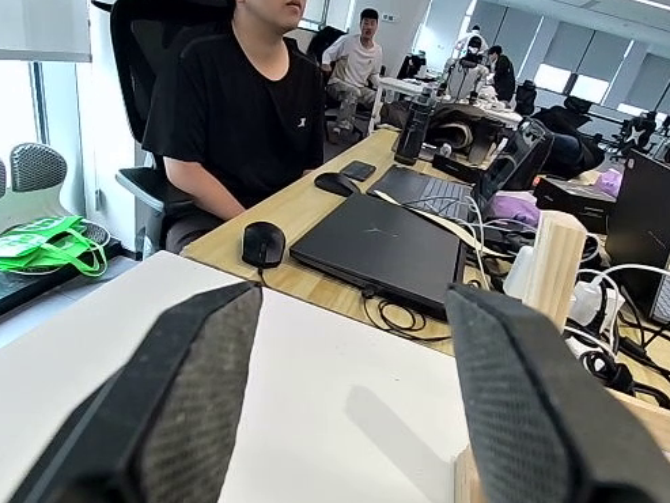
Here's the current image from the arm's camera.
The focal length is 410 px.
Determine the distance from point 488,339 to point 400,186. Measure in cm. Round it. I get 101cm.
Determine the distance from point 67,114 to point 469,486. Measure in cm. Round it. I get 171cm.
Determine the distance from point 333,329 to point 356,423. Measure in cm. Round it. I get 13cm.
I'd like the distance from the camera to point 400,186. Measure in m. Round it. Roughly 1.06m.
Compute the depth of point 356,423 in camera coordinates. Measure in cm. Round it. It's roughly 36cm from the lens.
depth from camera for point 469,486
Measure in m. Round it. It's about 0.30m away.
